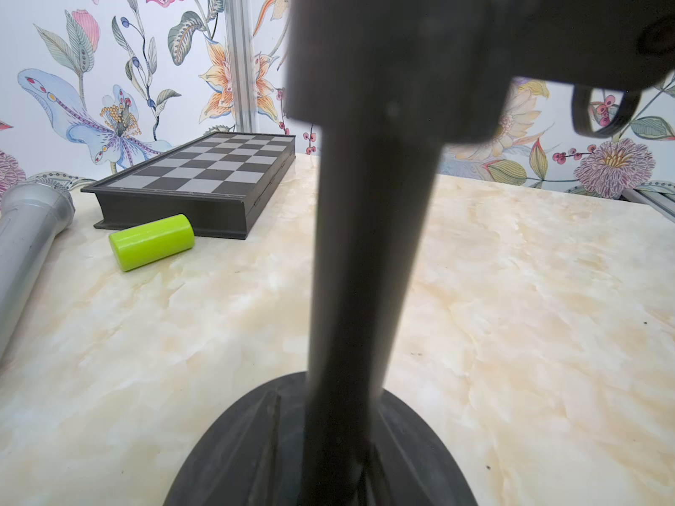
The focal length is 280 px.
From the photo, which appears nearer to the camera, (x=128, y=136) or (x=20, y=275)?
(x=20, y=275)

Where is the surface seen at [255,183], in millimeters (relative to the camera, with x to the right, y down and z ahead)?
(-88, -69, 295)

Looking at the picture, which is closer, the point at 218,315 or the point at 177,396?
the point at 177,396

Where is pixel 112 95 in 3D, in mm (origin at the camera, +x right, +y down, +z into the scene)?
(-345, -224, 404)

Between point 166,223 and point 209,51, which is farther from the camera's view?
point 209,51

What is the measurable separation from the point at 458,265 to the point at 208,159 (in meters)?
0.323

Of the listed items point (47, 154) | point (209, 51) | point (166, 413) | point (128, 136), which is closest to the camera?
point (166, 413)

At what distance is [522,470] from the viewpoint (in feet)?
0.423

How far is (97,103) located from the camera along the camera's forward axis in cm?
38.8

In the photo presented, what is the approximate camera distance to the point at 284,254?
0.841 feet

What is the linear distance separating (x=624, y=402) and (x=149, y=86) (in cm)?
64.8

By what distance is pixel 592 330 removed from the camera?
0.671ft

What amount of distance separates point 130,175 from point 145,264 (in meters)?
0.135

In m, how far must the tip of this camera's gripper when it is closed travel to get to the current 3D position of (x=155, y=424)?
0.089

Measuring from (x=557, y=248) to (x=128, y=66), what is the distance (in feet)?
2.037

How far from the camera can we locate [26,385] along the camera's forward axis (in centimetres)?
13.7

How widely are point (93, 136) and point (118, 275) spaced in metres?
0.315

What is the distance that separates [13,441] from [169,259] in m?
0.141

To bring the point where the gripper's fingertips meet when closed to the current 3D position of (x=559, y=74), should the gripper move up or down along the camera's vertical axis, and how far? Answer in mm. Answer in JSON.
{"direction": "up", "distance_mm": 71}

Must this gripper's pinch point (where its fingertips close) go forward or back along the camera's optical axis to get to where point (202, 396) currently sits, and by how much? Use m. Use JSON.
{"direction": "forward", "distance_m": 0.046}

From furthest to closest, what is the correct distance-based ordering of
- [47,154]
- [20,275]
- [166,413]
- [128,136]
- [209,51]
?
[209,51], [128,136], [47,154], [20,275], [166,413]

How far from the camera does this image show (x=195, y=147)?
1.352 feet

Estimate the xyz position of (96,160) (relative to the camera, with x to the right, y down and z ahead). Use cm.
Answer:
(-36.7, -13.3, 40.4)

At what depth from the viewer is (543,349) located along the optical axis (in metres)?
0.188

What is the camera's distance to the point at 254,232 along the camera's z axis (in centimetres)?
28.6

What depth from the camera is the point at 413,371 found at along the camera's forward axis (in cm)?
16.6

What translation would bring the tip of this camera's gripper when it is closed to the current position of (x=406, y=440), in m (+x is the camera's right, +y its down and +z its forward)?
(0.030, 0.012, 0.005)
